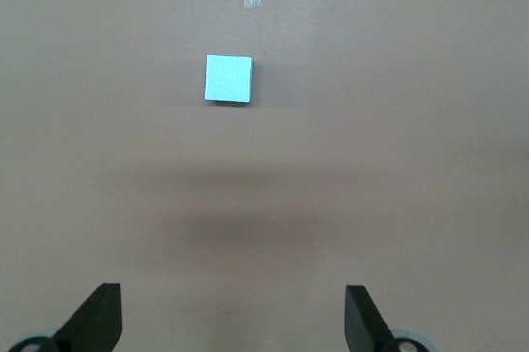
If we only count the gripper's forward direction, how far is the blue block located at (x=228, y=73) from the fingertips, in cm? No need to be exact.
Something like 36 centimetres.
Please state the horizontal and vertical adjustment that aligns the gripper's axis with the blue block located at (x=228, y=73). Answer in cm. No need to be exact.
The gripper should go 3 centimetres to the left and 13 centimetres up.
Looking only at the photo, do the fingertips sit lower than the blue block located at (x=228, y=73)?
Yes.
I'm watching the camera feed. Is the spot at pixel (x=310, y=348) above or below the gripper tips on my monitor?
In the shot, the spot at pixel (x=310, y=348) is below the gripper tips.
